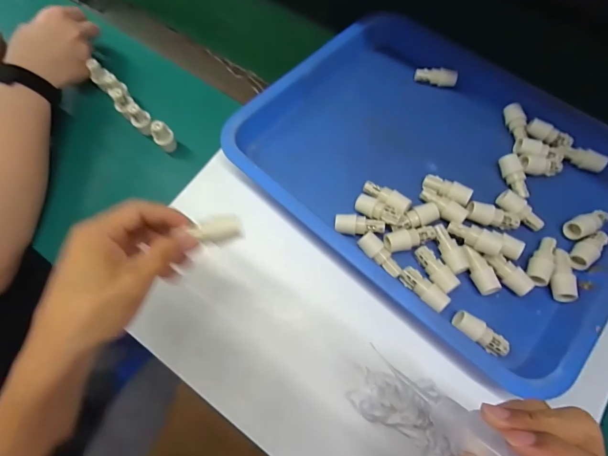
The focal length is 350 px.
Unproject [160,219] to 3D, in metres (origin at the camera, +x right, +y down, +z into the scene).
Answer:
(-0.108, -0.006, 0.261)

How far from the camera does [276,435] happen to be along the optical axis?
13.21 inches

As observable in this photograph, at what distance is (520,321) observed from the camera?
363 mm

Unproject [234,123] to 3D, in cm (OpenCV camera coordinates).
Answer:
(-8.2, -12.4, 41.2)

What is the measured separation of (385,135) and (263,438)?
38.1 cm

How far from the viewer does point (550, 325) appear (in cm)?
35.0

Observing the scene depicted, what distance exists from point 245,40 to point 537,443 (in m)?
0.724

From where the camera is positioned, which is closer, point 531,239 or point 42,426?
point 42,426

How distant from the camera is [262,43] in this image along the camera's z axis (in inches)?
26.99

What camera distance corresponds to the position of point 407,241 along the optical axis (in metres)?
0.370

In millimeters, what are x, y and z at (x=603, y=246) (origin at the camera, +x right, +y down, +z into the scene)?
(323, 20, 374)

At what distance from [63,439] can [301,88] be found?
424mm

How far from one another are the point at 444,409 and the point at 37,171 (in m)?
0.494

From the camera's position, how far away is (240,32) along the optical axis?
26.20 inches

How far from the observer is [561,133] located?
43.9 cm

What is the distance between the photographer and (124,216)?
0.246 meters

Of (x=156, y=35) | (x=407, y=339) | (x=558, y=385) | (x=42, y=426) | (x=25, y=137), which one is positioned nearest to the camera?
(x=42, y=426)

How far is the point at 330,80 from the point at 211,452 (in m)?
0.514

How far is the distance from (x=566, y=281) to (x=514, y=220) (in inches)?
3.08

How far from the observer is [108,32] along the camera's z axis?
50.2 centimetres

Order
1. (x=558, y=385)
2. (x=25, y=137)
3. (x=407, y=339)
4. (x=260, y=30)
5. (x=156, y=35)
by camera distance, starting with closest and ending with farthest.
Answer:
(x=558, y=385)
(x=407, y=339)
(x=25, y=137)
(x=156, y=35)
(x=260, y=30)

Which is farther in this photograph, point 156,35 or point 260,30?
point 260,30
